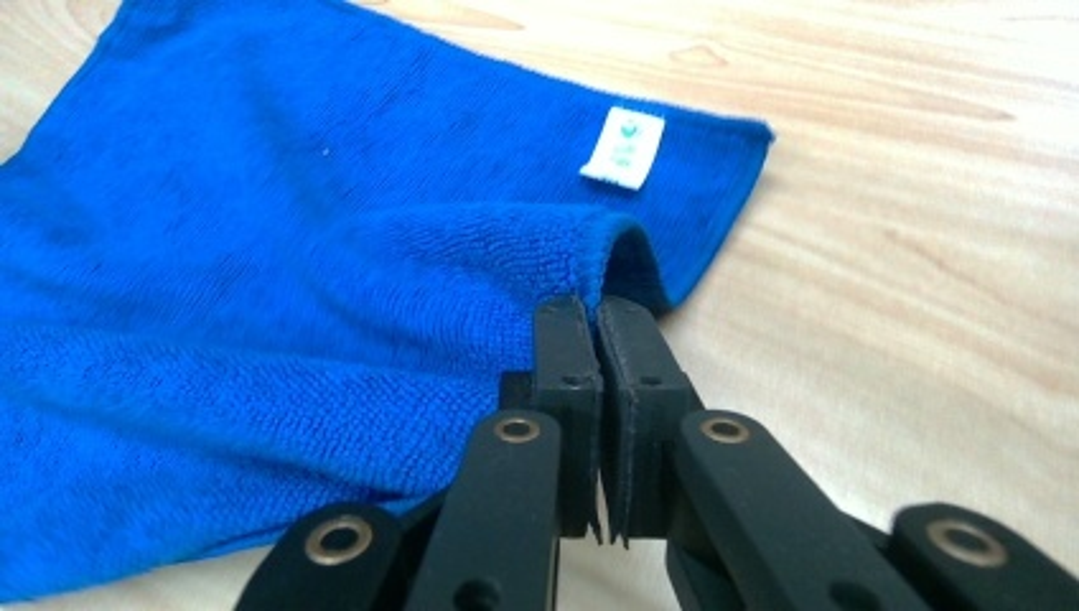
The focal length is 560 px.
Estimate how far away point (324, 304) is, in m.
0.178
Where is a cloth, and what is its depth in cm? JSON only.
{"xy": [255, 255], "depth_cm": 19.6}
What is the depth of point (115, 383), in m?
0.168
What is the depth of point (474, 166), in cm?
19.9
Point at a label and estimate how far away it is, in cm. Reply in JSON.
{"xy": [624, 146], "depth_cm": 18.8}
